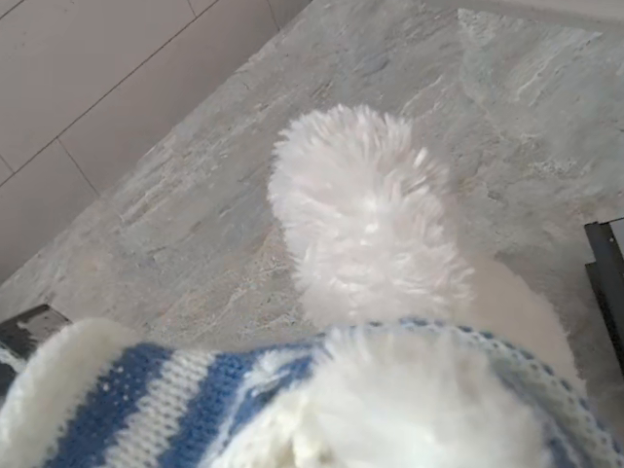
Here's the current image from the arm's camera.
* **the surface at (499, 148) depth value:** 55.1 cm.
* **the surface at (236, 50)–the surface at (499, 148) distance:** 41.4 cm.
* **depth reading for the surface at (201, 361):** 11.7 cm.
